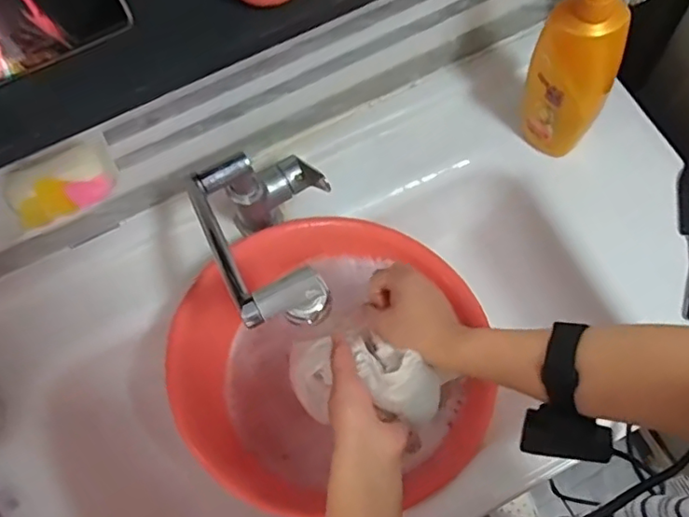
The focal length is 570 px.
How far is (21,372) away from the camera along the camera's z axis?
0.721 m

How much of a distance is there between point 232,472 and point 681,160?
2.138 feet

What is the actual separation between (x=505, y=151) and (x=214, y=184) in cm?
38.9

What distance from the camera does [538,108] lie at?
0.696 m

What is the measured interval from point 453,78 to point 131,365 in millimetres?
571

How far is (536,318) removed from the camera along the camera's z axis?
2.355 ft

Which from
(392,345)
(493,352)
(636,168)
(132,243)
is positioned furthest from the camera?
(132,243)

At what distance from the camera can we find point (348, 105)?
757 mm

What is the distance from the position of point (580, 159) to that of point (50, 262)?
69.5 cm

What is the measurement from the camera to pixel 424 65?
29.81 inches

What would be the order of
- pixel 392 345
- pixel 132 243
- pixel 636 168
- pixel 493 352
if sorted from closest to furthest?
pixel 493 352
pixel 392 345
pixel 636 168
pixel 132 243

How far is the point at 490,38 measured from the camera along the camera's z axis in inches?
30.76

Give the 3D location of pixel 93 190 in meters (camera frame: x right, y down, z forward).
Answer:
(-0.238, -0.061, 0.591)

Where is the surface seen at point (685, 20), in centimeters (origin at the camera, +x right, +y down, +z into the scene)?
(42.9, -29.4, 72.1)

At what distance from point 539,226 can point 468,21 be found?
0.864ft

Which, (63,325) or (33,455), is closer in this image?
(33,455)

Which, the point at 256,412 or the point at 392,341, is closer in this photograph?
the point at 392,341

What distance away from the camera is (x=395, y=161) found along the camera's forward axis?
815 mm

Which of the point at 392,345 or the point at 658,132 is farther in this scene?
the point at 658,132

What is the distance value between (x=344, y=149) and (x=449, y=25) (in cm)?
20.7

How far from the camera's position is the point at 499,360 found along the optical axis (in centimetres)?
44.4

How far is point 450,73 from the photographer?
784mm

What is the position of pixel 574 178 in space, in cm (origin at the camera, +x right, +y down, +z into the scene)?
(30.3, -10.2, 74.3)
